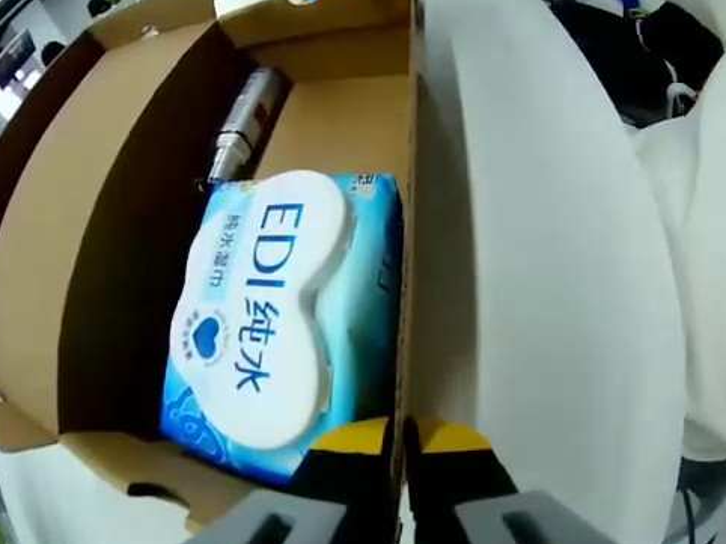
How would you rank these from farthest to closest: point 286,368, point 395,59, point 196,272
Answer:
point 395,59, point 196,272, point 286,368

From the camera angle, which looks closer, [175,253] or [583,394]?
[583,394]

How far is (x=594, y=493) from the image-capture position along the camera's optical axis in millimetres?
110

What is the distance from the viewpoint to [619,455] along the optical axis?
114mm

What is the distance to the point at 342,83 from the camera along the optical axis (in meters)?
0.238

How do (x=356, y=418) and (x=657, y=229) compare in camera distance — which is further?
(x=657, y=229)

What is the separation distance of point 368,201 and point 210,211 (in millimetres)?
77

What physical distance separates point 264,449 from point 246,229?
0.088m

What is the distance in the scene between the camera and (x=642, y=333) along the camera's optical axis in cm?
13.4

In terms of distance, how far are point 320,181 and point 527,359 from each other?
0.441 feet

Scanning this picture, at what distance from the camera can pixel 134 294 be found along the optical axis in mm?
153

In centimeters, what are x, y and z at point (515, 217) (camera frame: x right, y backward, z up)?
(9.1, -17.3, 3.3)

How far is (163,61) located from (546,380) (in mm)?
320

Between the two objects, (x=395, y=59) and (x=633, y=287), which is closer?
(x=633, y=287)

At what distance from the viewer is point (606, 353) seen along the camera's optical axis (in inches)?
5.39

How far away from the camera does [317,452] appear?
0.255ft

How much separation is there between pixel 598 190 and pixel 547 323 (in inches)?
4.16

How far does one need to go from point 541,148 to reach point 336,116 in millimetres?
154

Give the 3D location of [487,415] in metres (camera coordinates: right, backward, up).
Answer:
(0.062, -0.141, -0.073)

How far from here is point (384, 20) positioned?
7.00 inches

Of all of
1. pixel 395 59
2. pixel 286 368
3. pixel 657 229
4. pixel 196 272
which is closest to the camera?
pixel 286 368

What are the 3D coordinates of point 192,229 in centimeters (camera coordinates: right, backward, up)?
(-12.0, -19.8, 3.0)

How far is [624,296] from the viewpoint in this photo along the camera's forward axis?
144 mm
